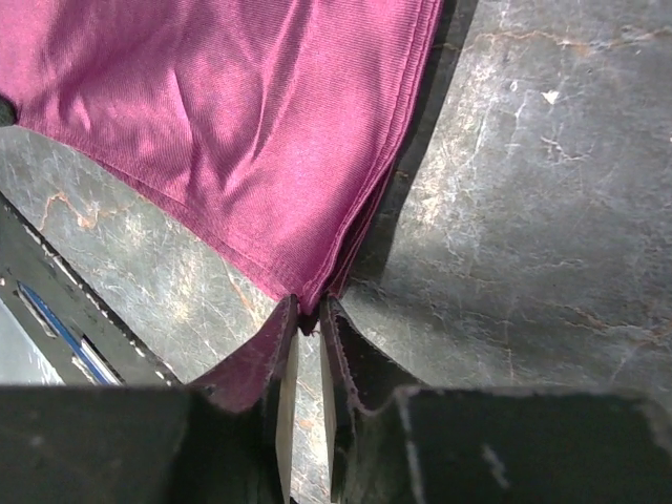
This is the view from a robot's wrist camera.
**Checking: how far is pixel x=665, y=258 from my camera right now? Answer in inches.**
about 3.9 in

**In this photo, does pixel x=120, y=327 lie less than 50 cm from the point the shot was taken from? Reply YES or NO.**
YES

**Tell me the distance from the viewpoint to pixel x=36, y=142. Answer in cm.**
about 28.6 cm

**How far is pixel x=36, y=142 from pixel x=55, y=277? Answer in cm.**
about 9.9 cm

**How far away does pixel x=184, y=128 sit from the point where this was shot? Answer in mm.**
about 183 mm

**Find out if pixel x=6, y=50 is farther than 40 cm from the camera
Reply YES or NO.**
NO

